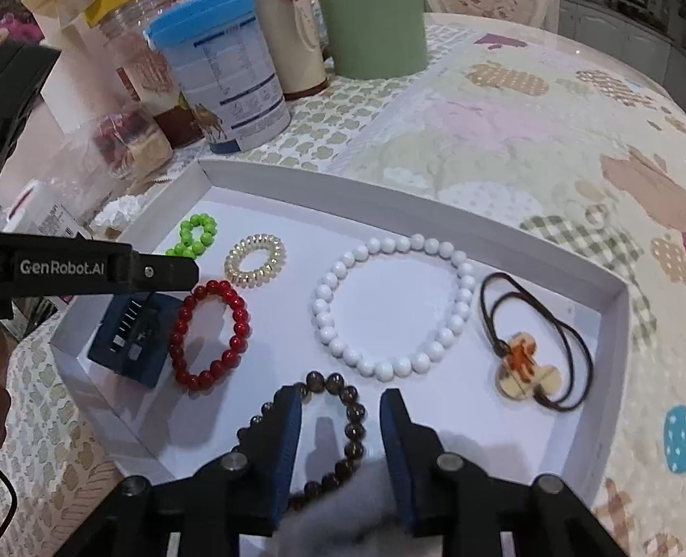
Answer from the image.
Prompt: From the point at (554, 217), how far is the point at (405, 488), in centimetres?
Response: About 21.4 centimetres

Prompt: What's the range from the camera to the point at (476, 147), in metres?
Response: About 0.262 metres

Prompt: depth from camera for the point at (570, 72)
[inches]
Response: About 14.2 inches

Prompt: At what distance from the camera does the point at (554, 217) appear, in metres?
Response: About 0.206 metres

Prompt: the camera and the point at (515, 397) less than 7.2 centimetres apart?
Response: No

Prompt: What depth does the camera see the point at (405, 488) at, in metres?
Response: About 0.072 metres

